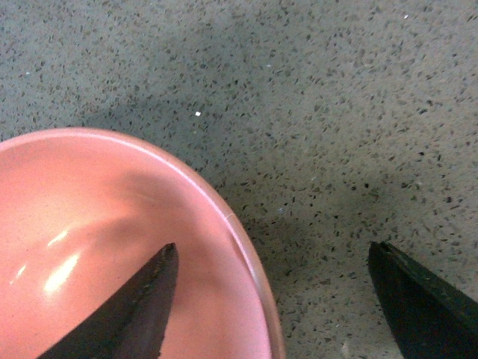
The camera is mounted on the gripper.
Distance from the jaw tips to the shallow pink plate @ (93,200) along the approach axis in centimeters?
2.9 centimeters
Left or right: which way must the jaws travel to line up with the shallow pink plate?
Left
